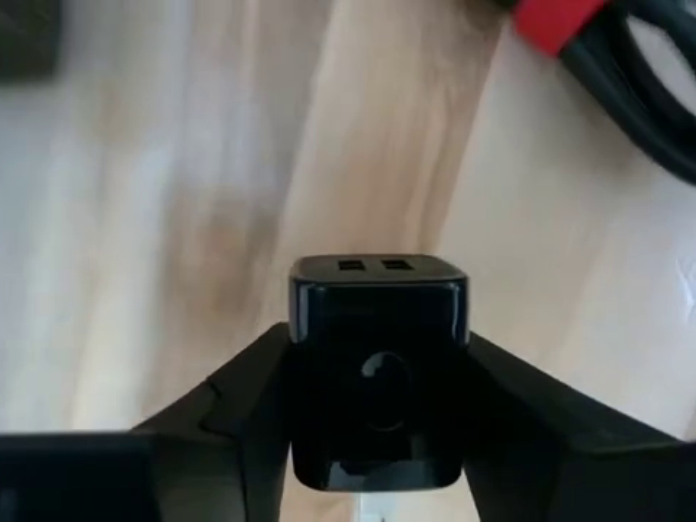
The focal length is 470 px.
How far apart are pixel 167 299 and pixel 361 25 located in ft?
0.304

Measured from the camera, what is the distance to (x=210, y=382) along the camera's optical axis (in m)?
0.075

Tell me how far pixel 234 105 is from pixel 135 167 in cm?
3.3

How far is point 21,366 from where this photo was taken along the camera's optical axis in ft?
0.453

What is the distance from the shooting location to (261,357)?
0.084 meters

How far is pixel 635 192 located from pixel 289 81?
9.9 centimetres

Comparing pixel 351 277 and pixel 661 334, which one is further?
pixel 661 334

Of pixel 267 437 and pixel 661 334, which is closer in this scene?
pixel 267 437

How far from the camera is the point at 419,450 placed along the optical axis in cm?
8.7

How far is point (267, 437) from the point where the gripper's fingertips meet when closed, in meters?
0.045

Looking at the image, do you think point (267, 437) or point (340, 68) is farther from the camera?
point (340, 68)

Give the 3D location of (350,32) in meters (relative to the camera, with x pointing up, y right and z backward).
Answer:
(0.059, 0.000, -0.123)

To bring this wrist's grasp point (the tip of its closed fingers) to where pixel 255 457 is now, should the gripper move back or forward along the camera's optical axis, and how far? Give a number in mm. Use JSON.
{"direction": "back", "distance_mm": 47}

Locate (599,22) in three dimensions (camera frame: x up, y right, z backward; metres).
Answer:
(0.054, 0.057, -0.108)

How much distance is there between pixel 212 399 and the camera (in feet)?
0.224

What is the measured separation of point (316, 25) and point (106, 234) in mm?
82

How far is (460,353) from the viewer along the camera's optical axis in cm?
8.8

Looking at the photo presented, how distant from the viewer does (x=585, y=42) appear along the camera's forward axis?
109 mm

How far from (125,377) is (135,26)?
0.327 feet

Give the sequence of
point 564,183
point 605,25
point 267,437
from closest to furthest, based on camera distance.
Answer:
point 267,437, point 605,25, point 564,183

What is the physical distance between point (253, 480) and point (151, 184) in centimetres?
9.5

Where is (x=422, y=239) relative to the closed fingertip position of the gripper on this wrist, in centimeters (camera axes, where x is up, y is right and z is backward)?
(2.6, 1.5, -2.4)

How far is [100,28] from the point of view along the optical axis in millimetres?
121

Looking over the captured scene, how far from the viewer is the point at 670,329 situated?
0.459 feet

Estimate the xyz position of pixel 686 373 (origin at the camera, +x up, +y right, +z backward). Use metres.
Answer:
(-0.034, 0.101, -0.143)

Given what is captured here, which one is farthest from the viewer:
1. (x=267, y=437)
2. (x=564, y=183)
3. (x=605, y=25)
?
(x=564, y=183)

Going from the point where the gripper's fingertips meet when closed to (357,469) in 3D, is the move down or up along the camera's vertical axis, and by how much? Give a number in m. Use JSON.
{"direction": "down", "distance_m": 0.018}
